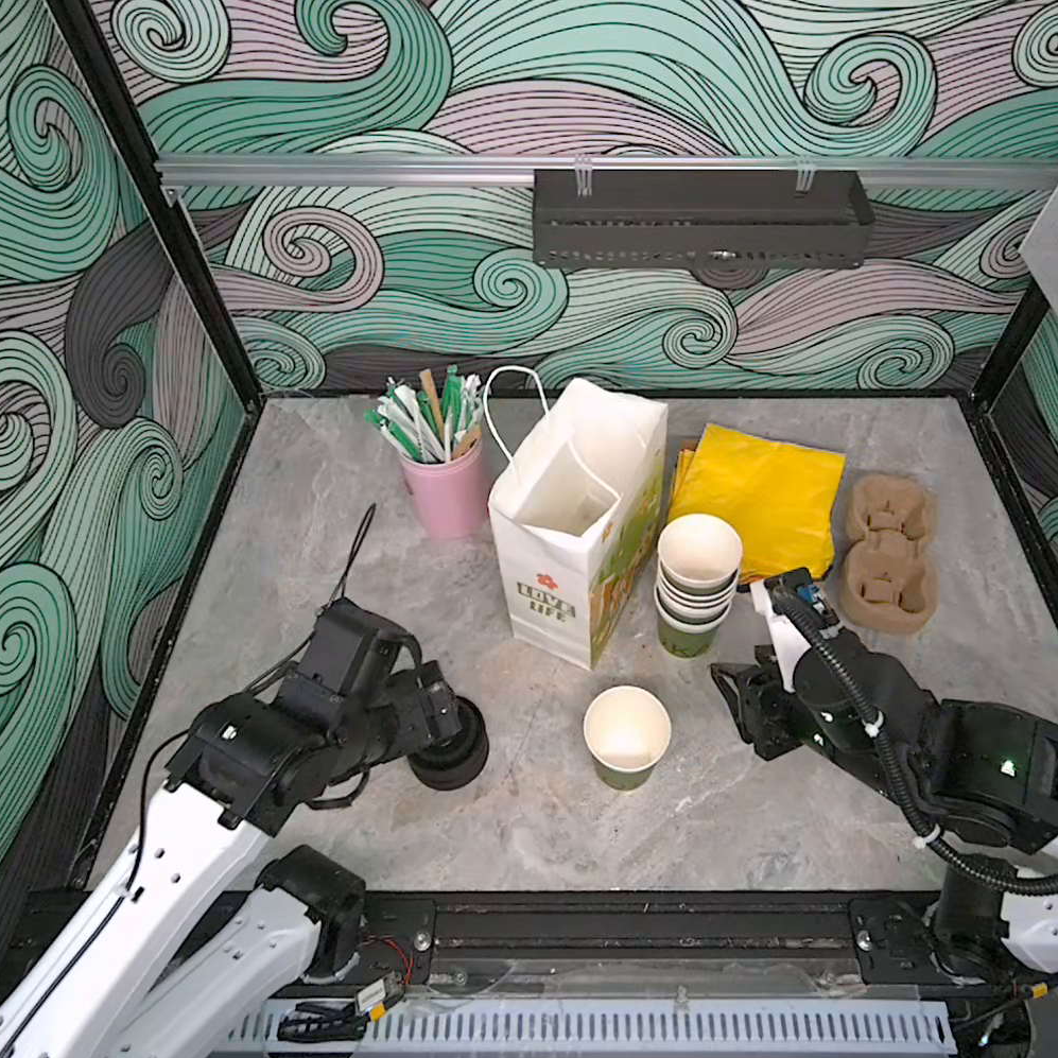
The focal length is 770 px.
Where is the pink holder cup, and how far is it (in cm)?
(450, 499), 101.9 cm
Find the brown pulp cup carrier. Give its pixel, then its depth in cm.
(889, 585), 97.2 cm
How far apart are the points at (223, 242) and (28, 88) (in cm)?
29.9
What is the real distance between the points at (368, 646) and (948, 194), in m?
0.92
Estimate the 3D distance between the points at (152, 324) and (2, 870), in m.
0.63
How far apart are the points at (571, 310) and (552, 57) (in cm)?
36.8
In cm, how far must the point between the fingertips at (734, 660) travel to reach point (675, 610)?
13.0
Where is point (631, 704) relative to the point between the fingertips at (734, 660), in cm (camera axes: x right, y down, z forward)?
-9.1, 6.7, 8.2
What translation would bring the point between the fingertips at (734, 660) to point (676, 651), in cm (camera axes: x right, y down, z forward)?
-3.0, 4.3, 20.5
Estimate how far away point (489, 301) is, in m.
1.15
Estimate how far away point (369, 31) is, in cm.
86.3
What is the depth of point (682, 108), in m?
0.93
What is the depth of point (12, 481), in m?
0.76
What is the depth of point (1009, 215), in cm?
103.8
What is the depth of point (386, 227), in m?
1.06
